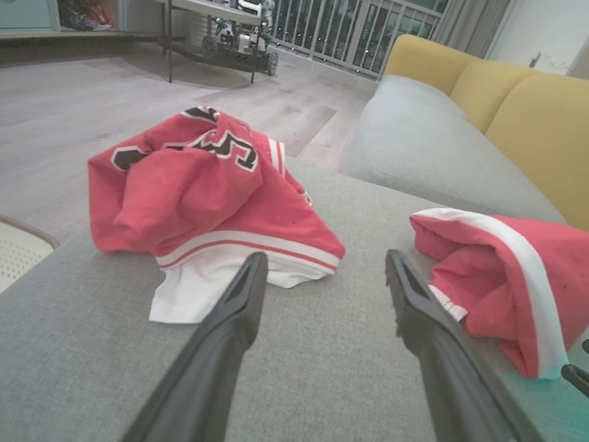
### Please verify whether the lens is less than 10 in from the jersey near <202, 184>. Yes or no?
yes

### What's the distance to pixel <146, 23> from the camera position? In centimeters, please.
230.0 cm

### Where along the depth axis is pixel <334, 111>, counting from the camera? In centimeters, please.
240.8 cm

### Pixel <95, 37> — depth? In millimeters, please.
2465 mm

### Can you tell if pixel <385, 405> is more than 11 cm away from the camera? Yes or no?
yes

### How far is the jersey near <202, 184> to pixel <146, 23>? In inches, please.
107.9 in

